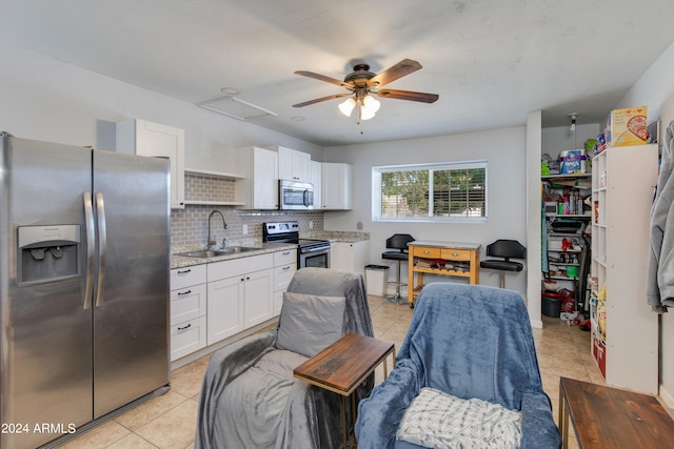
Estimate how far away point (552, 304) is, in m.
4.059
